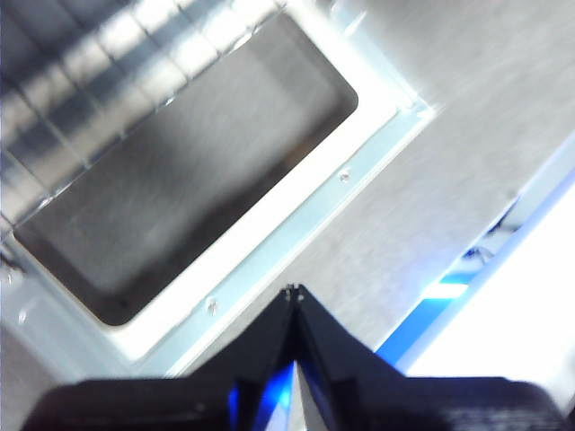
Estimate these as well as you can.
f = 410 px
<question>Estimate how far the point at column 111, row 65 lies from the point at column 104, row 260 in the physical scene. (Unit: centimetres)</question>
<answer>13.2 centimeters</answer>
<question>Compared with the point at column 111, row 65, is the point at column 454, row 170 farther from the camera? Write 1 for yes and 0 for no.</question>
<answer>1</answer>
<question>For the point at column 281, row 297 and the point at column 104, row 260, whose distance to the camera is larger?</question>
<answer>The point at column 104, row 260</answer>
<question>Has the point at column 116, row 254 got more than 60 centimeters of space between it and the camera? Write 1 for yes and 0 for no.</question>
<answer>0</answer>
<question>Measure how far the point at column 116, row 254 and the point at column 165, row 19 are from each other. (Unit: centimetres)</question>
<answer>16.7 centimeters</answer>
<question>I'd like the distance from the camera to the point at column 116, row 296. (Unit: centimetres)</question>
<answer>27.0 centimeters</answer>
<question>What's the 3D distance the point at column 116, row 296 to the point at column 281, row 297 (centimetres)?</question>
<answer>19.2 centimeters</answer>
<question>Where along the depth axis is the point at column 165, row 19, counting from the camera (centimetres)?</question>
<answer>28.7 centimeters</answer>
